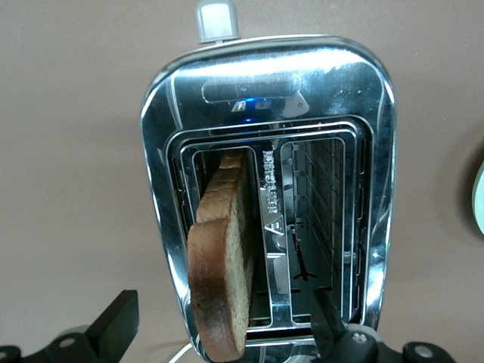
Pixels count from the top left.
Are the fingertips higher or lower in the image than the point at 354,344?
In the image, the fingertips appear higher than the point at 354,344.
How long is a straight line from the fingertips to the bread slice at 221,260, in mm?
Close to 29 millimetres.
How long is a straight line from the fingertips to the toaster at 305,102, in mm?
Close to 115 millimetres.
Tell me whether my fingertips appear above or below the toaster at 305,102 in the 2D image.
In the 2D image, the fingertips are below the toaster at 305,102.
